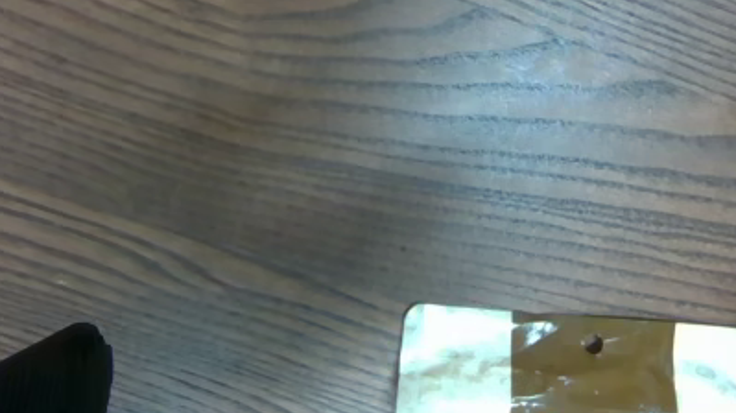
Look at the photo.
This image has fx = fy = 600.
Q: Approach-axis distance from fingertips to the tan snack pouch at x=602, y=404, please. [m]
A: 0.11 meters.
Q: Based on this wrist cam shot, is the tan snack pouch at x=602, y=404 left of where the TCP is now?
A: No.
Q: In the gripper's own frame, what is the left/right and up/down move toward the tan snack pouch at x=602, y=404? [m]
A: Right by 0.08 meters; down by 0.14 meters.
